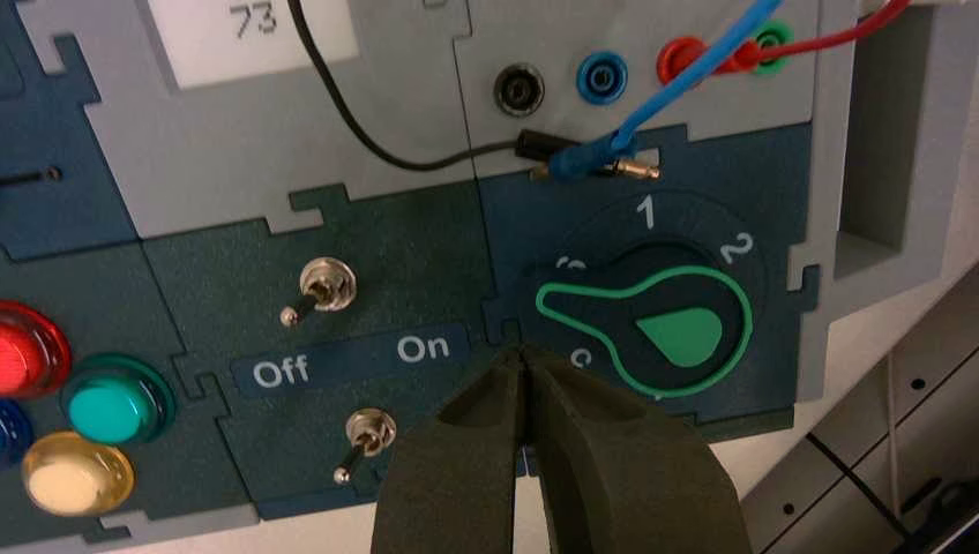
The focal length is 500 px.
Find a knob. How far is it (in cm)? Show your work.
Location: (665, 335)
Endpoints: (598, 270), (731, 370)
Size in the image = √((731 - 598)² + (370 - 270)²) = 166 px
True size ≈ 4.9 cm
Depth = focal length · true size / size in the image = 500 · 4.9 / 166 = 14.8 cm
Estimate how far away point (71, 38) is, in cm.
12.6
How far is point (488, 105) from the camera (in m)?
0.14
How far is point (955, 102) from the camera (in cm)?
14.6
